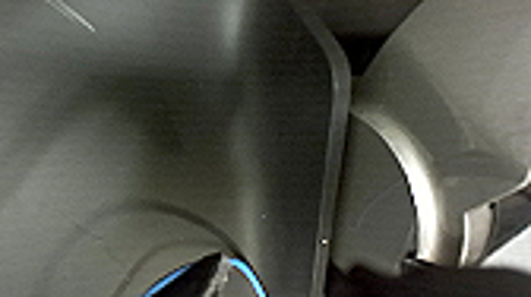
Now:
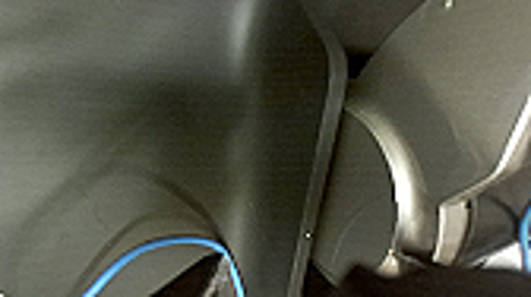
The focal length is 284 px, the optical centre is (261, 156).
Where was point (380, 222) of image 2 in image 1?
[400, 229]
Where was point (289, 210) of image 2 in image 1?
[303, 219]
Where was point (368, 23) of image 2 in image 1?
[361, 3]
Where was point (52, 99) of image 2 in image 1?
[42, 149]
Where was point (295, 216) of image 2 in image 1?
[310, 225]
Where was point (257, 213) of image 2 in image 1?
[270, 223]
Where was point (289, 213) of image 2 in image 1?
[303, 222]
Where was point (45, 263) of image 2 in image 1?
out of view
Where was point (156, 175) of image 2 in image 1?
[163, 203]
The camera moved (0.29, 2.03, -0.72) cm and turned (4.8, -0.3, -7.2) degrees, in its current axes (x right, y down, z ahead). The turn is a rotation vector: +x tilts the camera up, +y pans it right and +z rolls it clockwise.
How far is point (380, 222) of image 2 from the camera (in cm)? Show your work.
In image 1: (400, 229)
Lens distortion: small
Corrected for the turn = (400, 229) rotated by (-4.8, 0.3, 7.2) degrees = (394, 273)
Parallax in y = 273 - 222 = 51 px
Pixels from centre = 273 - 156 = 117 px
Depth = (focal length * move down - pixels from centre * move ahead) / parallax = (284 * 2.03 - 117 * (-0.72)) / 51 = (576.52 - (-84.24)) / 51 = 660.76 / 51 = 13.0 cm
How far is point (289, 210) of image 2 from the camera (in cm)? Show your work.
In image 1: (303, 219)
Lens distortion: small
Corrected for the turn = (303, 219) rotated by (-4.8, 0.3, 7.2) degrees = (296, 250)
Parallax in y = 250 - 210 = 40 px
Pixels from centre = 250 - 156 = 94 px
Depth = (focal length * move down - pixels from centre * move ahead) / parallax = (284 * 2.03 - 94 * (-0.72)) / 40 = (576.52 - (-67.68)) / 40 = 644.2 / 40 = 16.1 cm
